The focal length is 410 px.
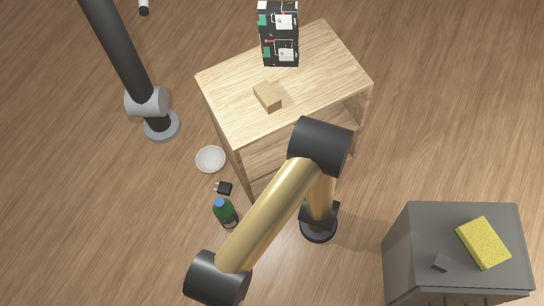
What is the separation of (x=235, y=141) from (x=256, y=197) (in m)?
0.425

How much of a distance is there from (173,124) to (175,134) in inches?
1.49

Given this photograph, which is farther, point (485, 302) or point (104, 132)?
point (104, 132)

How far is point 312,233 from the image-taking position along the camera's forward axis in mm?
1276

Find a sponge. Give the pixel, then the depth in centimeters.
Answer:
[482, 243], 85.9 centimeters

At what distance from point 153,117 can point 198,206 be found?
33.6 cm

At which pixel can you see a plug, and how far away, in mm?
(223, 188), 1377 mm

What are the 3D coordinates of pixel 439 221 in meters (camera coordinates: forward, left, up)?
(0.915, -0.374, -0.153)

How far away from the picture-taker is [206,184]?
141.5 centimetres

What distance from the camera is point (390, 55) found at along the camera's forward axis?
159.6 cm

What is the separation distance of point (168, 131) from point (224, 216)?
1.430 ft

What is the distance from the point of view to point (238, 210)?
1363mm

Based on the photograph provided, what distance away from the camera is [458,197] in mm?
1327

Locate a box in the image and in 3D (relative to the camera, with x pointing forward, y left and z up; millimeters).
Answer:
(267, 96), at (986, 11, 135)

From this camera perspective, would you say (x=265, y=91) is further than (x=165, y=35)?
No

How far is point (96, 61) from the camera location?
1698mm

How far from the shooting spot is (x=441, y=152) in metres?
1.401

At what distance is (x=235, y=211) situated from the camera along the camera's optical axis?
1279mm

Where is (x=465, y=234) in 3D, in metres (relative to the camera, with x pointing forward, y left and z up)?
(0.870, -0.409, -0.173)

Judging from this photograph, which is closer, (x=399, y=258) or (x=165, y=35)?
(x=399, y=258)

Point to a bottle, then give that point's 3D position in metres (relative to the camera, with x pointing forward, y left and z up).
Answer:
[225,213], at (1.219, 0.138, -0.179)
